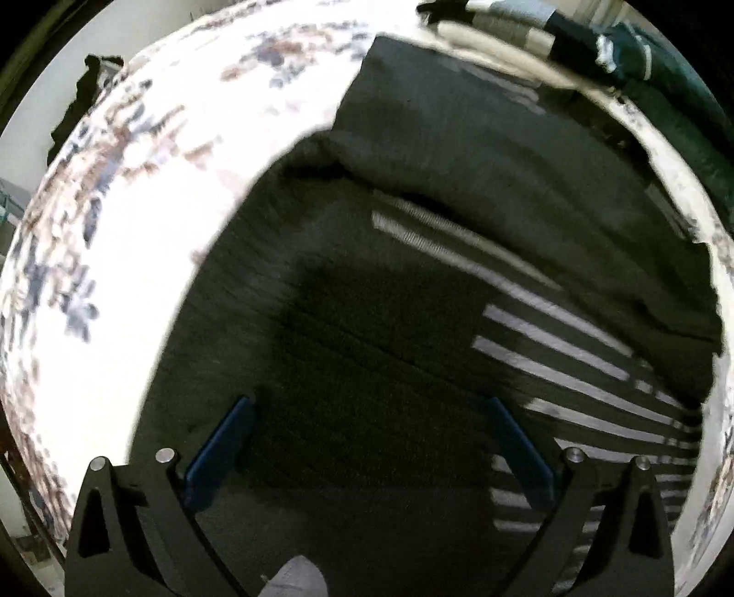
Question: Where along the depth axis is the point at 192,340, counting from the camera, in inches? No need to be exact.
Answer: 5 inches

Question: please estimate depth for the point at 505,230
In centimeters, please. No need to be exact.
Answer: 13 centimeters

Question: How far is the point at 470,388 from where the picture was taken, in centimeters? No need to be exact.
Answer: 12 centimeters

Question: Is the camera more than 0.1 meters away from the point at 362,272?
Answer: Yes

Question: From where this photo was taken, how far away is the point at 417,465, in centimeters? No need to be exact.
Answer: 11 centimeters

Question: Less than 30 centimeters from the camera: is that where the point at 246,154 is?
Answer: Yes

